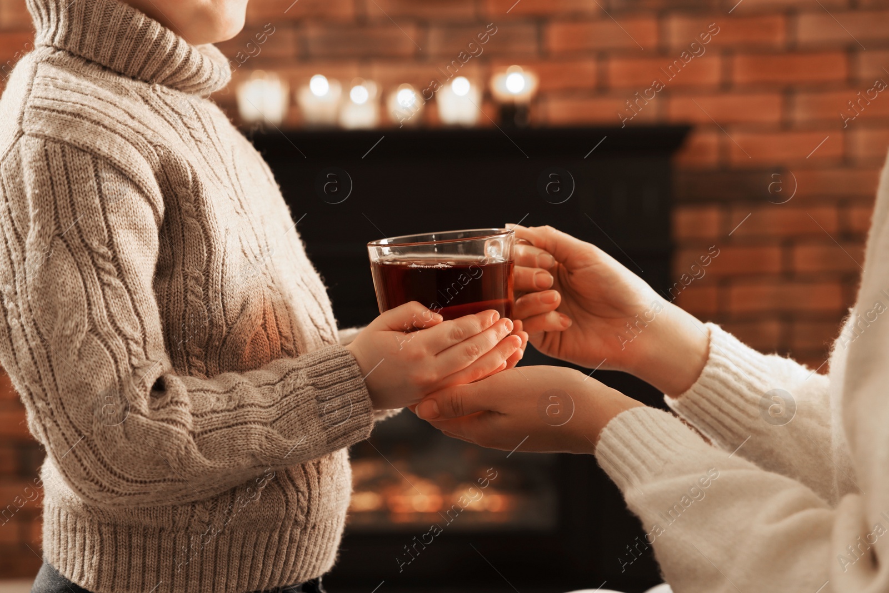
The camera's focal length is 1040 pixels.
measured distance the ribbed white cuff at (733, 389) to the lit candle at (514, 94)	71.1 centimetres
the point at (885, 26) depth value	147.8 centimetres
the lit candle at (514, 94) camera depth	140.9 centimetres
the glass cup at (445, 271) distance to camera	66.9 centimetres
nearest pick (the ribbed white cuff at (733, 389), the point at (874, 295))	the point at (874, 295)
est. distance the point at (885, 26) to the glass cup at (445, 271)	108.8 centimetres
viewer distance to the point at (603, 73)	150.4 centimetres
